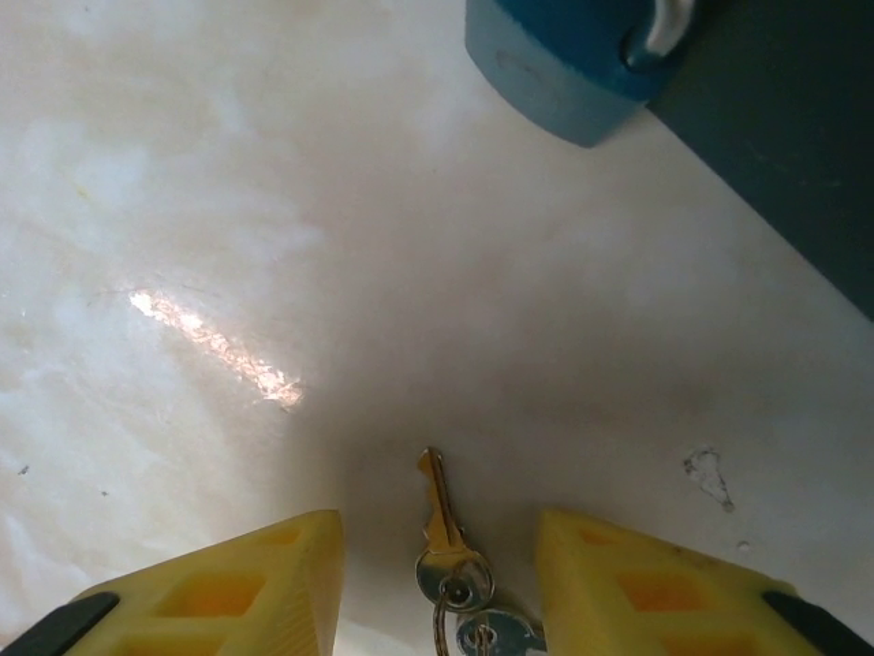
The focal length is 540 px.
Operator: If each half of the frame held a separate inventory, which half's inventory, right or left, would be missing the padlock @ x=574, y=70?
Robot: Left.
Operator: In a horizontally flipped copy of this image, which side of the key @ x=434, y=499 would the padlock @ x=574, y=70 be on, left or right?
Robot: Left.
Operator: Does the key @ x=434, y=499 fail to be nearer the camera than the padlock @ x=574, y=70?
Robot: Yes.
